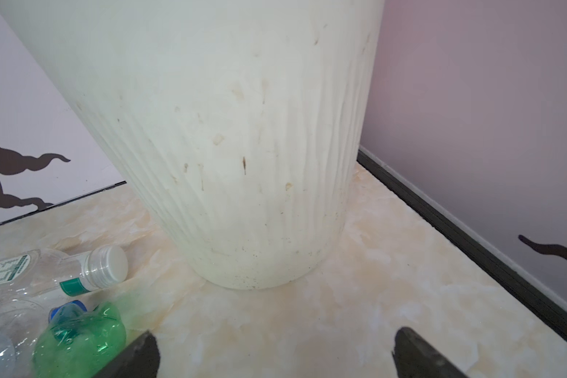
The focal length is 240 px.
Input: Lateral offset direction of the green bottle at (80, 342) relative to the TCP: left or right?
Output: left
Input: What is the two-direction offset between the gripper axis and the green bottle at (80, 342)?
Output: left 15.0 centimeters and down 8.9 centimeters
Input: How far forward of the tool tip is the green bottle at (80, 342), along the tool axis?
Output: 6.4 centimeters
